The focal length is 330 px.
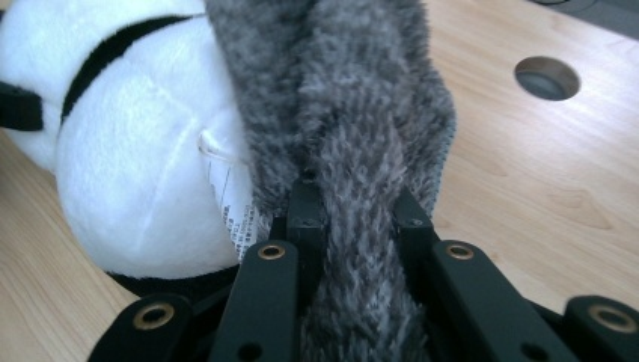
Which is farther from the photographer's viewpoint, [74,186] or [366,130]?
[74,186]

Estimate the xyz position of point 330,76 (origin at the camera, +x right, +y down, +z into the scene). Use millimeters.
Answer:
(3, -29, 92)

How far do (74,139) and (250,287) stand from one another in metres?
0.12

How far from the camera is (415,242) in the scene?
0.08m

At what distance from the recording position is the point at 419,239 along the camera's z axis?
3.03 inches

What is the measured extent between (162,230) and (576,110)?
29.7 cm

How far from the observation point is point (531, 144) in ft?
0.78

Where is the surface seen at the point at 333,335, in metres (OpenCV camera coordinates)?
(0.003, 0.034, 0.073)

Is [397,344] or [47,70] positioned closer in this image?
[397,344]

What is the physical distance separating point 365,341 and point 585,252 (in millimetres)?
202

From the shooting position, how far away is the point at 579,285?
191mm

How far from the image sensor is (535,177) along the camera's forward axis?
0.23m

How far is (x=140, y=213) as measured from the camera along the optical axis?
132 mm

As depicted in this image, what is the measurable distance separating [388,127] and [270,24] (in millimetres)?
46

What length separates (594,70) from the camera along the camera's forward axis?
0.27 metres

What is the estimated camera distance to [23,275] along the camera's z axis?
8.39 inches

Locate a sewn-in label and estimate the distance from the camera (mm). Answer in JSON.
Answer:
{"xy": [229, 196], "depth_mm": 107}

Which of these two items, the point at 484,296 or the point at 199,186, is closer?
the point at 484,296
